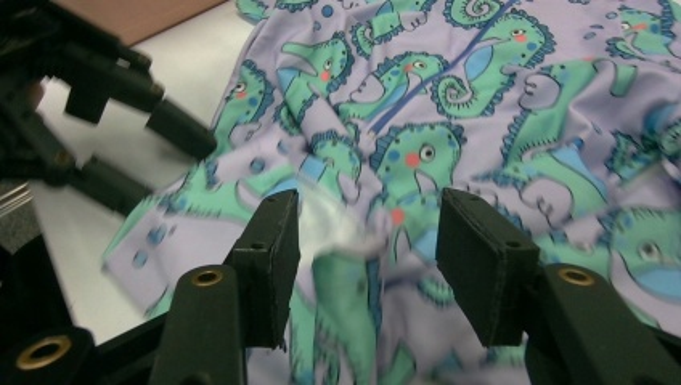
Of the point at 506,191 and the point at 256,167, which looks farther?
the point at 256,167

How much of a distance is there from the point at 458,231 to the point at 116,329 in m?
0.17

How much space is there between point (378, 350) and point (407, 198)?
0.249 ft

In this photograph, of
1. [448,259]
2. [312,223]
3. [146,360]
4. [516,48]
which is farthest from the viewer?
[516,48]

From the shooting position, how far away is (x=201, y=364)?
48 millimetres

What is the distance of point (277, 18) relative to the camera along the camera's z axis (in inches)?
10.62

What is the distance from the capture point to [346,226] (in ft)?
0.56

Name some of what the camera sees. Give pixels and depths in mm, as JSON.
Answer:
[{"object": "shirt", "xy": [497, 103], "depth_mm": 210}]

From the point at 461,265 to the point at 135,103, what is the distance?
0.20 metres

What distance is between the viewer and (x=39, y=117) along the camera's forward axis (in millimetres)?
153

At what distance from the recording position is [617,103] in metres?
0.19

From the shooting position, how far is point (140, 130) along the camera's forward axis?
0.25m

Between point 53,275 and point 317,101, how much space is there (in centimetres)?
25.4

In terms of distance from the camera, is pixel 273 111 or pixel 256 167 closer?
pixel 256 167

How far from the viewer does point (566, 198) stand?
0.556ft

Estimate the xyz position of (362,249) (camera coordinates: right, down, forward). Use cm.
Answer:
(1.1, 2.7, 16.6)

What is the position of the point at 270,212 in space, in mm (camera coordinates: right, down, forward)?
(-18, 5, 89)

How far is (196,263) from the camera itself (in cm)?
17.0
